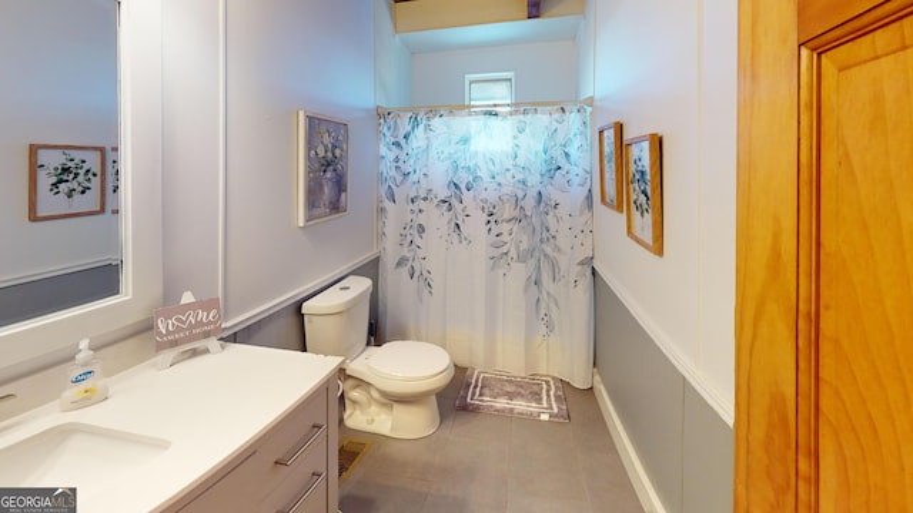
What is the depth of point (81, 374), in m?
1.034
